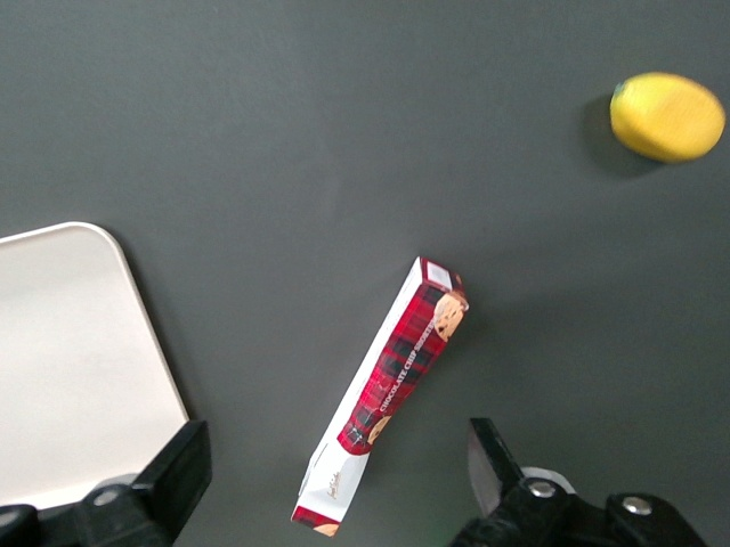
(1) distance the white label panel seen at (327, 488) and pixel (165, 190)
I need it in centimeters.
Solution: 28.9 cm
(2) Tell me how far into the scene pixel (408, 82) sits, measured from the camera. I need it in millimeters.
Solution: 356 mm
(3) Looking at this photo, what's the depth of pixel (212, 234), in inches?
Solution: 15.3 in
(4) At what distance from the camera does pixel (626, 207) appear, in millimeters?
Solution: 383 mm
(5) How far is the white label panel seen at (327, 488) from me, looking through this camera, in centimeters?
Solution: 37.3 cm
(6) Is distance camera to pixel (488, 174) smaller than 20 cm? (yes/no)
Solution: no
